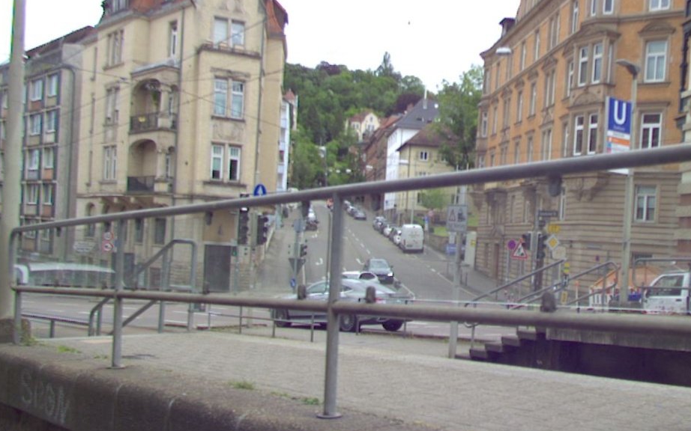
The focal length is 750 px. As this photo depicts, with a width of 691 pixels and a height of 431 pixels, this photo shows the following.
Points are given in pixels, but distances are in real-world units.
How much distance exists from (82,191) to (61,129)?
238 inches

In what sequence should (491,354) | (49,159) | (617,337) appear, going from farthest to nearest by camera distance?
(49,159) > (491,354) > (617,337)

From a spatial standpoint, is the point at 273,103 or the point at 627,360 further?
the point at 273,103

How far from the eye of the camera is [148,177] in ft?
157

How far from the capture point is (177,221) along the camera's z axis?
146 feet

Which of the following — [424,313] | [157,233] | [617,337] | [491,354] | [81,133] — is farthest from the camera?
[81,133]

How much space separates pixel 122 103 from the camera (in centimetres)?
4885

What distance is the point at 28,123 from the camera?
65.1m

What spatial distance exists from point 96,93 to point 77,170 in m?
9.77

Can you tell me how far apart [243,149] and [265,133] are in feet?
20.9

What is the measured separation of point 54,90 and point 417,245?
3344 centimetres

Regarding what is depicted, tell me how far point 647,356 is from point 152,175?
40442 millimetres

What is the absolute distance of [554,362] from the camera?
11.7 metres

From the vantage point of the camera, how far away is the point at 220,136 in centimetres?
4360

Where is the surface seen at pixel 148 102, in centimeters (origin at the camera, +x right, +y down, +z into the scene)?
(-1210, -673, 4841)

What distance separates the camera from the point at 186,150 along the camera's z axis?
44.1 m

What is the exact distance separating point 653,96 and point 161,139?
1067 inches

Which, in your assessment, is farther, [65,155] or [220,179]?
[65,155]

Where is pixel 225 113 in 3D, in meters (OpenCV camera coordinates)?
(-6.72, -5.60, 43.90)

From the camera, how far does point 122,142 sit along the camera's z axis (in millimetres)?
48659

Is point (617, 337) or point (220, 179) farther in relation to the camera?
point (220, 179)

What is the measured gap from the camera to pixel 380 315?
18.7m

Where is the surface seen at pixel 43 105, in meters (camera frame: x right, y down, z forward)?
(-23.35, -8.27, 61.99)
